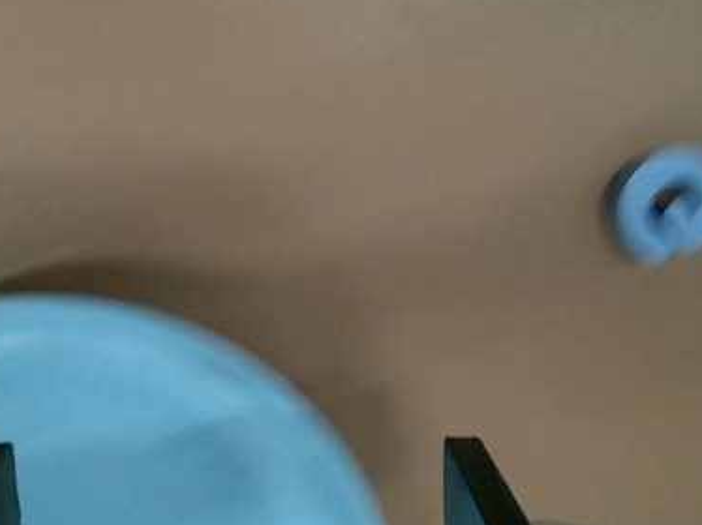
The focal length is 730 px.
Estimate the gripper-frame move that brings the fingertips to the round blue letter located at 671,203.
12.9 cm to the right, then 4.9 cm up, then 5.7 cm forward
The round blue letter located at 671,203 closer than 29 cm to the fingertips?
Yep
